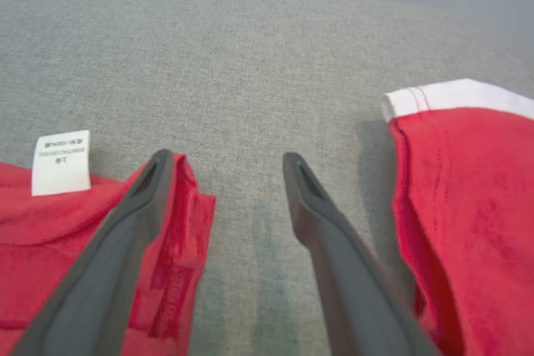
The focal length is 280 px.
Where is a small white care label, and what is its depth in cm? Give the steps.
Pixel: (61, 176)
Endpoints: (59, 134), (61, 193)
Apparent span = sqrt((61 - 59)**2 + (193 - 134)**2) = 59 px
Real span ~ 2.9 cm
Distance = focal length * real span / apparent span = 280 * 2.9 / 59 = 13.8 cm
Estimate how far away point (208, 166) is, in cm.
16.3
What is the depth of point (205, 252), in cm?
13.7
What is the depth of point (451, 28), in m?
0.25
